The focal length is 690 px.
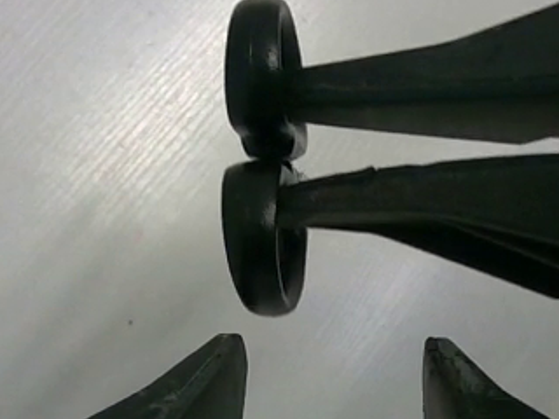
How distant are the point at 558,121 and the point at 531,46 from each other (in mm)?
24

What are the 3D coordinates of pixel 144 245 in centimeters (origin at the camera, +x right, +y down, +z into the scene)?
(-6.8, 1.9, 35.8)

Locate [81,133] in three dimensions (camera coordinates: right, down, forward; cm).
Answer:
(-9.6, -3.6, 35.2)

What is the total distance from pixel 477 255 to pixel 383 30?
0.951 ft

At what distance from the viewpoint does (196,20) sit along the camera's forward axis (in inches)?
14.73

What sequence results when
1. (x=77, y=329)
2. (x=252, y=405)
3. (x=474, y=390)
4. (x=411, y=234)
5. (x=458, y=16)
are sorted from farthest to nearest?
(x=458, y=16) > (x=252, y=405) > (x=77, y=329) > (x=411, y=234) > (x=474, y=390)

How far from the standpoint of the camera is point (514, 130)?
0.129m

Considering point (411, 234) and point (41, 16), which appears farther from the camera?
point (41, 16)

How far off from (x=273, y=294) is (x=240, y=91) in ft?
0.120

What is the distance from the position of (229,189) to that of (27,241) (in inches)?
9.70

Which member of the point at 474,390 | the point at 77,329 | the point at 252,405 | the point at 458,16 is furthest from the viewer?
the point at 458,16

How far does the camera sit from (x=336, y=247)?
0.391m

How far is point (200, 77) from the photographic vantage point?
373 mm

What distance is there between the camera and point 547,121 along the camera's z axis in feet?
0.398

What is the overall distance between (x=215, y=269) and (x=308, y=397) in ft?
0.294

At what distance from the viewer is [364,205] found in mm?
115

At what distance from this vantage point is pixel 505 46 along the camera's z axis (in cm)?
10.5

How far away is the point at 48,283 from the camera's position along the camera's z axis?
34.3 cm

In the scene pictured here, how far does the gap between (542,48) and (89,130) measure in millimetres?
285

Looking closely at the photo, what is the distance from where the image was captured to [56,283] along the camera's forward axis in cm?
34.4

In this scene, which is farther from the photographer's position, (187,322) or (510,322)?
(510,322)

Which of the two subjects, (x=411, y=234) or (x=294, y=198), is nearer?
(x=294, y=198)

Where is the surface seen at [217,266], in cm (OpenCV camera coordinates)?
(-3.2, 3.1, 36.9)
